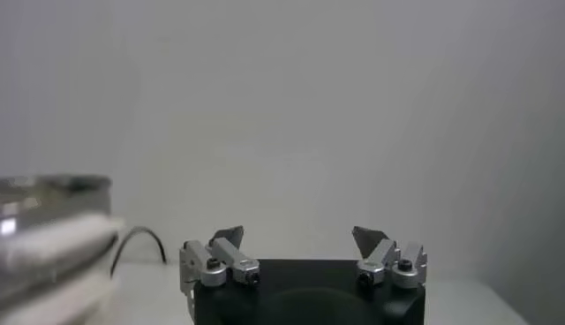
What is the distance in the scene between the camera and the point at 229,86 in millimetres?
538

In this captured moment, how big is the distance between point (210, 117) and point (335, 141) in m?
0.237

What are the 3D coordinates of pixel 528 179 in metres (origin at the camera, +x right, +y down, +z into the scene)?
(0.366, 0.021, 0.437)

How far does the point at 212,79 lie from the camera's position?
54.5 cm

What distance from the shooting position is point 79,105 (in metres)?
0.626

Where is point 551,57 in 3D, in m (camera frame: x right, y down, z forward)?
(0.383, -0.156, 0.420)

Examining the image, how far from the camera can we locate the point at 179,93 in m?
0.564

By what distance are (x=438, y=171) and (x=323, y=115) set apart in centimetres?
20.6

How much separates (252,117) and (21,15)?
1.904ft

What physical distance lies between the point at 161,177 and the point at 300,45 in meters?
0.370

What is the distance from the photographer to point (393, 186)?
0.482 metres

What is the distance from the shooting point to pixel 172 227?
0.587m

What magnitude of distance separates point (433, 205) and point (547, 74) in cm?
24.6

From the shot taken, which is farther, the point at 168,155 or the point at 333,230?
the point at 168,155

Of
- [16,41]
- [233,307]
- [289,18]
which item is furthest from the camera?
[16,41]

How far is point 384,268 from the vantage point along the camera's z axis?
150 mm

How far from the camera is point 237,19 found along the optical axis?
20.73 inches

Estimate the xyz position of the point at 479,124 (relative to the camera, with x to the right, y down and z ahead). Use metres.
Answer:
(0.298, -0.063, 0.447)

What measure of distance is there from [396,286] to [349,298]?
0.027 m

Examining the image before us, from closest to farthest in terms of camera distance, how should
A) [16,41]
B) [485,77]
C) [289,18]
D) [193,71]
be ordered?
[485,77], [289,18], [193,71], [16,41]

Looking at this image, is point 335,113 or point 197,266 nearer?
point 197,266

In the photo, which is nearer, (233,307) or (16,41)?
(233,307)

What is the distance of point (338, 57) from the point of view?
487mm
